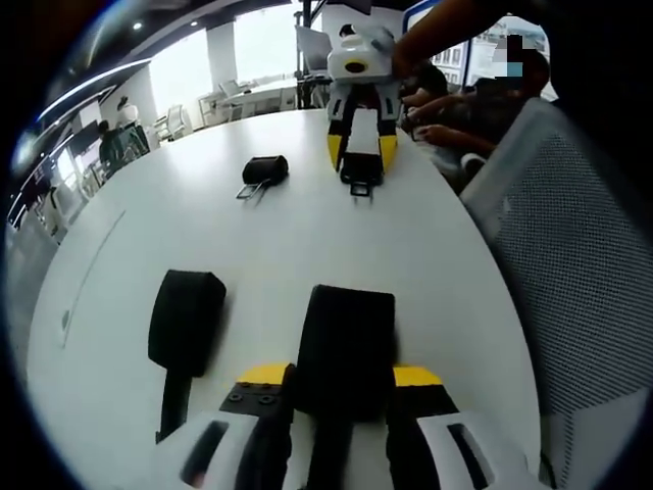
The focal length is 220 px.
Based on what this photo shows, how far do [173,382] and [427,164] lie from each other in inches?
15.52

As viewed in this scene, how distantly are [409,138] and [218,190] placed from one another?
1.194ft

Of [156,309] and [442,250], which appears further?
[442,250]

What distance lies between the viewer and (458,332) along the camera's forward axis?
0.136 meters

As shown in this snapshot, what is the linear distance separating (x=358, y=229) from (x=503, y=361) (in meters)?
0.173

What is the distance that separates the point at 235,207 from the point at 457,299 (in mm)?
243

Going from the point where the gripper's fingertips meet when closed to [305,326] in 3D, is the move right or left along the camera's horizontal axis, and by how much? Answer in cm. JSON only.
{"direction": "left", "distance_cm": 2.0}

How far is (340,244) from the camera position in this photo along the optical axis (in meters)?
0.187

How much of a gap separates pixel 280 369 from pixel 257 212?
16.9 centimetres

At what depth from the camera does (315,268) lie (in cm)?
17.0

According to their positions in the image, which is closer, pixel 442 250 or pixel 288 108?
pixel 442 250

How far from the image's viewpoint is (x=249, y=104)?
1.526 metres

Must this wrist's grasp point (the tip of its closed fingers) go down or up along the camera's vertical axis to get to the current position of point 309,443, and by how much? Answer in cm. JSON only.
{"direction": "down", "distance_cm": 4.8}

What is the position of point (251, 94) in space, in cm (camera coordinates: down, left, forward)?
(-144.1, 74.9, 135.5)

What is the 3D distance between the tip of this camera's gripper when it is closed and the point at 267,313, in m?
0.065

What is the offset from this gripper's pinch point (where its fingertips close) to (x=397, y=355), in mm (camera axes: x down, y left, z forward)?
(4, -35, 13)

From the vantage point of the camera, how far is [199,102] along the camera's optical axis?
2.740m

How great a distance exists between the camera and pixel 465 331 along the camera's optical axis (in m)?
0.136

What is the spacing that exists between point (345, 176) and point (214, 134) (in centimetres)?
48.1

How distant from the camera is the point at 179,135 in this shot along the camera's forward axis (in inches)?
101.76

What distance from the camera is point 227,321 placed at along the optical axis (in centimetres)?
14.1

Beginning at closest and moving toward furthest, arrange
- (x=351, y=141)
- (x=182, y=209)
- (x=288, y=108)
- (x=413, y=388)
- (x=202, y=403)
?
(x=413, y=388) → (x=202, y=403) → (x=182, y=209) → (x=351, y=141) → (x=288, y=108)

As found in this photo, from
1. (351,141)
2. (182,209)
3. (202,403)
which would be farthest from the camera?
(351,141)

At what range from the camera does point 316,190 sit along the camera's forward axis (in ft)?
0.781

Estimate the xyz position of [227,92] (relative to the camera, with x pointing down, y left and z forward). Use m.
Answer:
(-1.830, 1.206, 1.587)

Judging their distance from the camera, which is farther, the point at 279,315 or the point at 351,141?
the point at 351,141

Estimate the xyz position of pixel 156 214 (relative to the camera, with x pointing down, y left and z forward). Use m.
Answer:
(-0.067, 0.266, 0.229)
